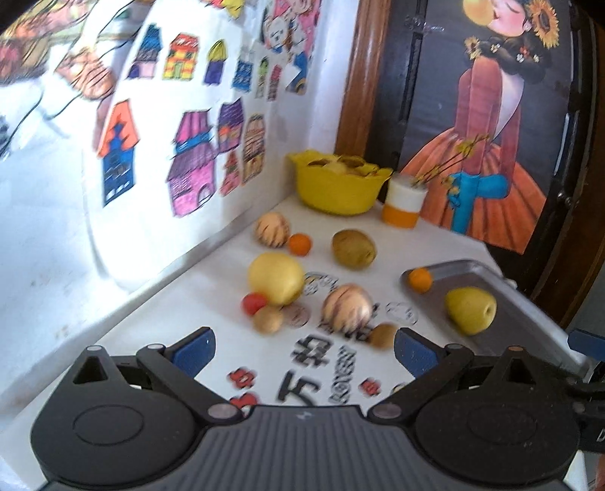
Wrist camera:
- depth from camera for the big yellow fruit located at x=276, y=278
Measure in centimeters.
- 27.4 centimeters
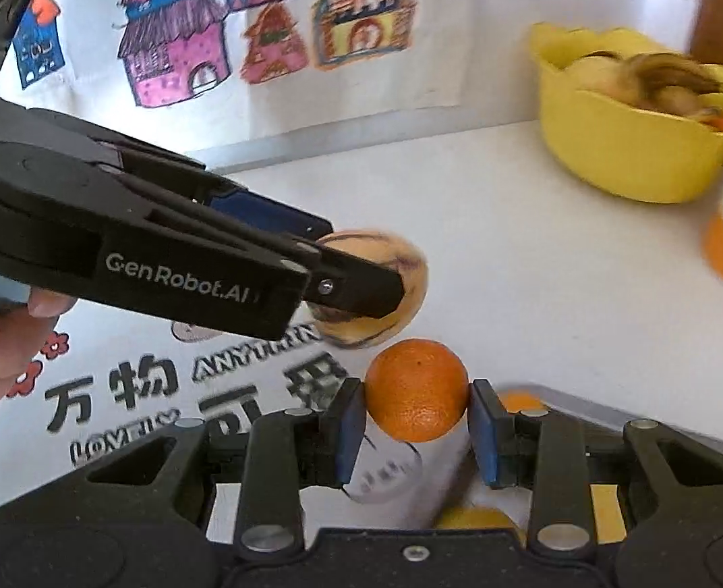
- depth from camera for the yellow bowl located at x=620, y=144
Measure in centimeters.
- 30.9 centimeters
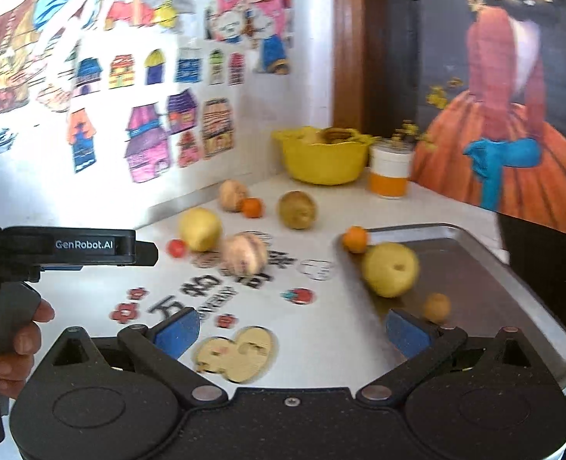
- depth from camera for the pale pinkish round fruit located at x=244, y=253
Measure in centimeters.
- 29.5 centimeters
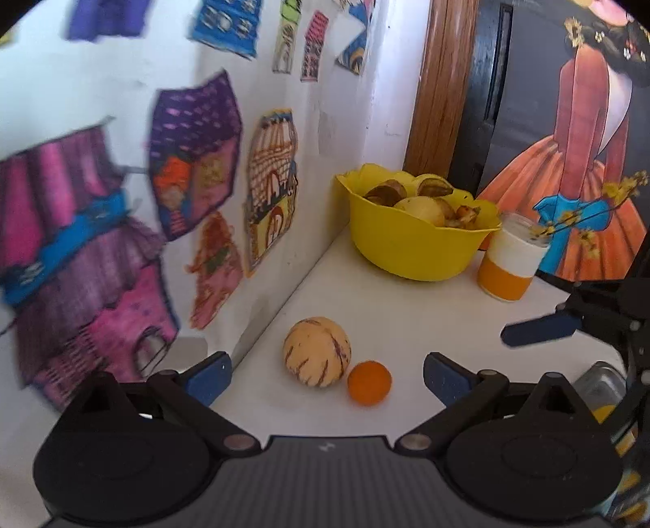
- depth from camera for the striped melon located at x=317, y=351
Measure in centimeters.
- 20.2 centimeters
